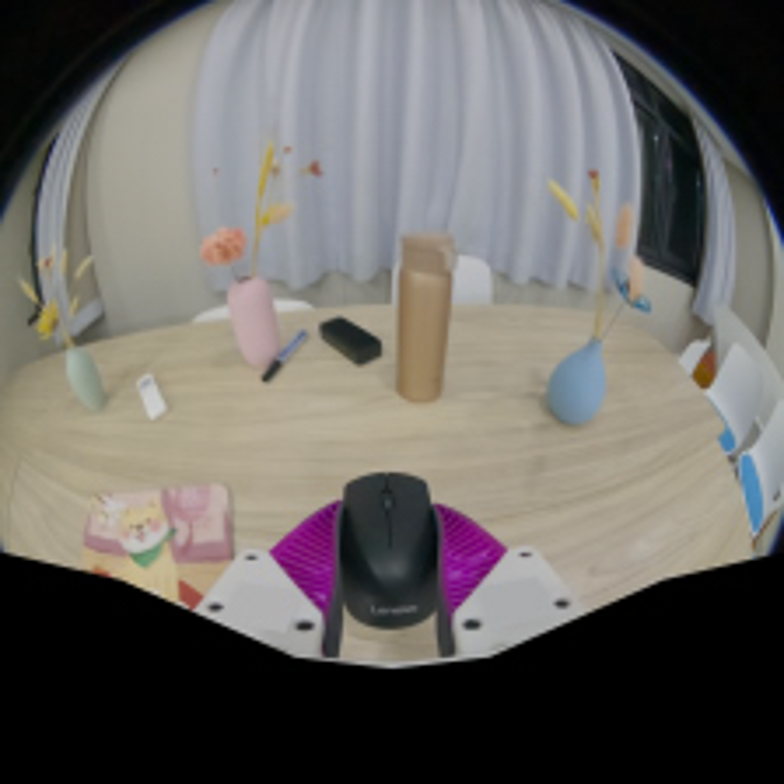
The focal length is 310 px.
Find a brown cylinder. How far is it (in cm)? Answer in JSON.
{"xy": [428, 260], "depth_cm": 29.7}
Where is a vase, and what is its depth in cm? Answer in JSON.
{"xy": [579, 386], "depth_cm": 33.5}
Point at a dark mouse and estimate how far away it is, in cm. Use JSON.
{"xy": [386, 533], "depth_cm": 11.5}
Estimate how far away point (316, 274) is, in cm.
92.3
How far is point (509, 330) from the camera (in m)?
0.59
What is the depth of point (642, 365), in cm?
52.1
